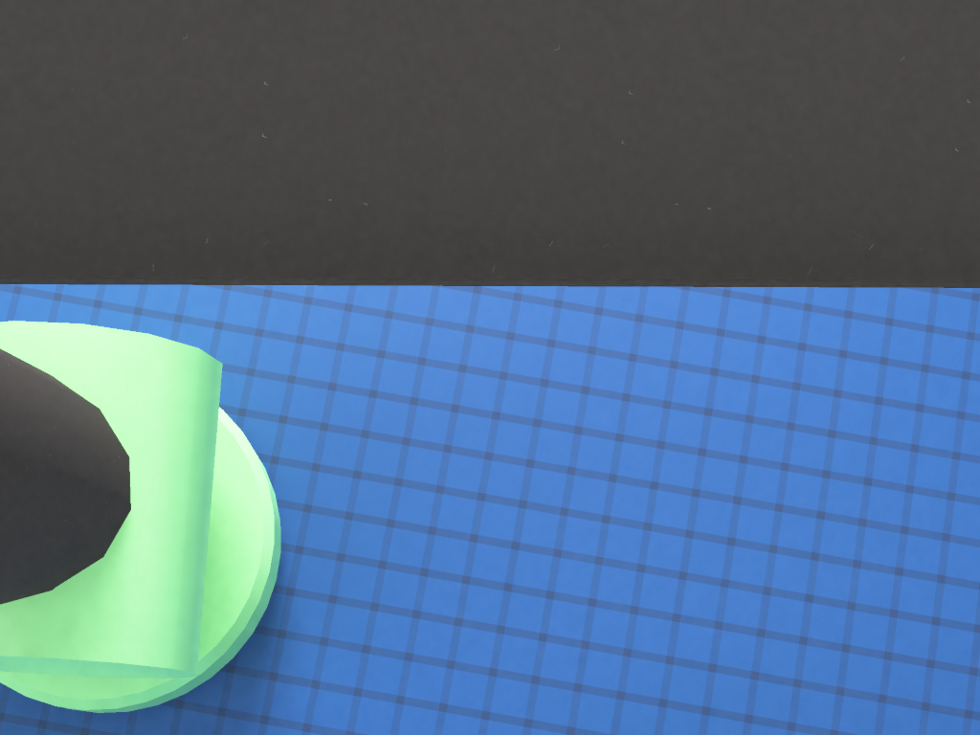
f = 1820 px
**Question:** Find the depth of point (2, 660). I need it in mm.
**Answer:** 650 mm.

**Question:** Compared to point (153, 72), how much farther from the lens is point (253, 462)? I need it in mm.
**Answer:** 508 mm.

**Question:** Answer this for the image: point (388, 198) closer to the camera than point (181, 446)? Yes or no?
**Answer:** Yes.

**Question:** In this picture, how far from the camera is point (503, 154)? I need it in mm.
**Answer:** 266 mm.

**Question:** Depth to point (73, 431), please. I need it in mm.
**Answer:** 602 mm.

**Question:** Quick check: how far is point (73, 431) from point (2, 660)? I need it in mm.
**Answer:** 103 mm.

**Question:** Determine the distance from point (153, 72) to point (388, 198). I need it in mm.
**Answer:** 39 mm.

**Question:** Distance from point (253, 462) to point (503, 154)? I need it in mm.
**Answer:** 507 mm.

